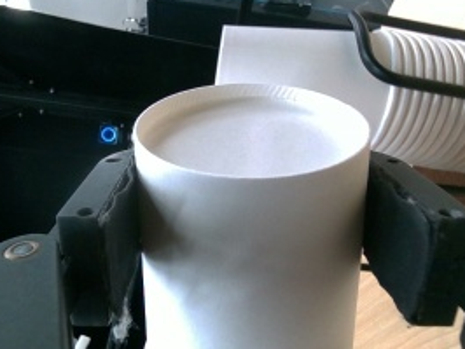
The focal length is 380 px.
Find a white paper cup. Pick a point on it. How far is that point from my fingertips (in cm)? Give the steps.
Where the fingertips would meet: at (247, 179), depth ≈ 11.2 cm
White paper cup: at (250, 150), depth ≈ 8.6 cm
Forward = object depth − fingertip depth = 8.6 − 11.2 = -2.6 cm
Right of the fingertips ≈ -0.1 cm
Down from the fingertips ≈ -0.8 cm
Distance = √(forward² + right² + down²) = √((-2.6)² + (-0.1)² + (-0.8)²) = 2.7 cm
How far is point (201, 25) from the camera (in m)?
1.484
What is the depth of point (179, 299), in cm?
8.6
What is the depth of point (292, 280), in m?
0.080
